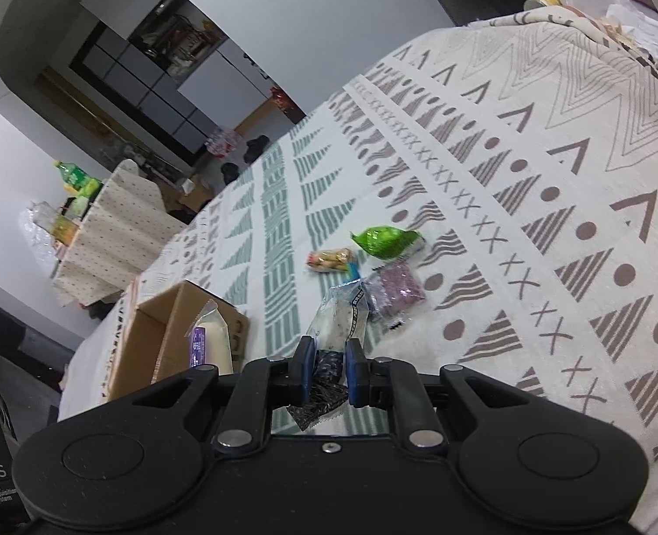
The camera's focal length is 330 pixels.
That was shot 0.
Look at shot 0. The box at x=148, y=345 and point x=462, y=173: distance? Roughly 443 millimetres.
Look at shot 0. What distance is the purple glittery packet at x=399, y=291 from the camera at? Roughly 242 millimetres.
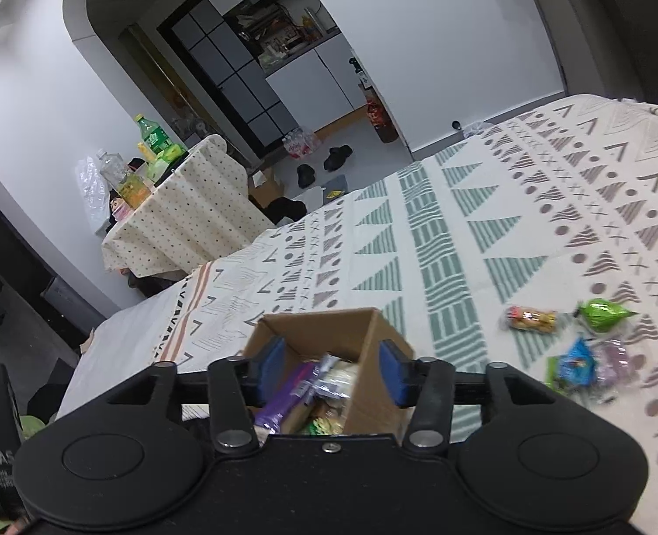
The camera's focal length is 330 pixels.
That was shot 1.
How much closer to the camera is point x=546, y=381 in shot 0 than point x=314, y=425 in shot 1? 144 millimetres.
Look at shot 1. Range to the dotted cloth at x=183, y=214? Roughly 893 millimetres.
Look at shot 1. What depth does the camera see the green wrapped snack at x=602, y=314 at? Roughly 199 millimetres.
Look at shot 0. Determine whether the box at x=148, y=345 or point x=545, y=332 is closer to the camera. Point x=545, y=332.
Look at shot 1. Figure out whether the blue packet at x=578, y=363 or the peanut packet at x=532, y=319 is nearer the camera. The blue packet.
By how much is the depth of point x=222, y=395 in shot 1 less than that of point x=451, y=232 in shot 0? 191 millimetres.
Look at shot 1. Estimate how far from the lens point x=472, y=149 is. Roughly 527 millimetres.
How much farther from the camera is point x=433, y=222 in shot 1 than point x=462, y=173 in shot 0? 176 millimetres.
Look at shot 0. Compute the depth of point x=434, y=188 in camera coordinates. Roughly 304 millimetres.
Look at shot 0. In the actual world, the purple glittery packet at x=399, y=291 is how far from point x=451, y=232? Roughly 73 millimetres.
